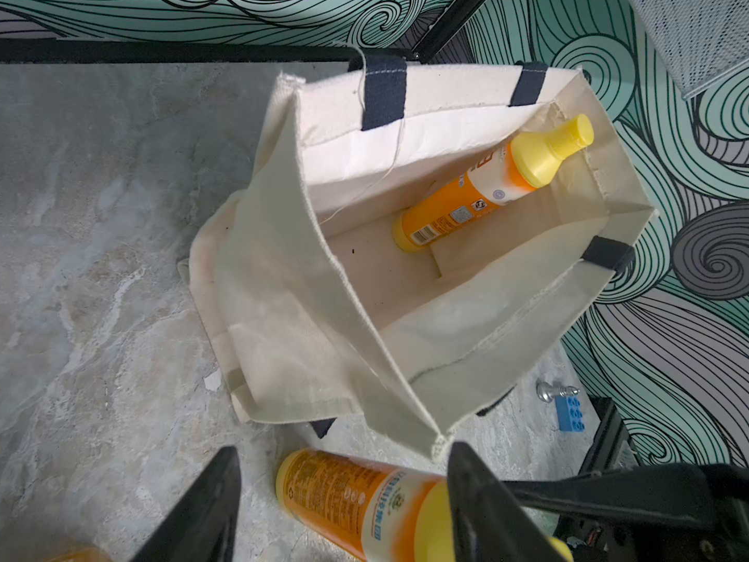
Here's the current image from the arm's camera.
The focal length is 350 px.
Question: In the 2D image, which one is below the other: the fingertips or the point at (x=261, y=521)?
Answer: the point at (x=261, y=521)

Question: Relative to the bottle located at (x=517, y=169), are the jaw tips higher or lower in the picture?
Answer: lower

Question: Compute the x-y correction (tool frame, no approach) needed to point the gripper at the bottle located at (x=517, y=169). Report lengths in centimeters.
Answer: right by 16.6 centimetres / up by 0.8 centimetres

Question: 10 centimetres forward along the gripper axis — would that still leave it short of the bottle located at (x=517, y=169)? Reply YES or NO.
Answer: YES

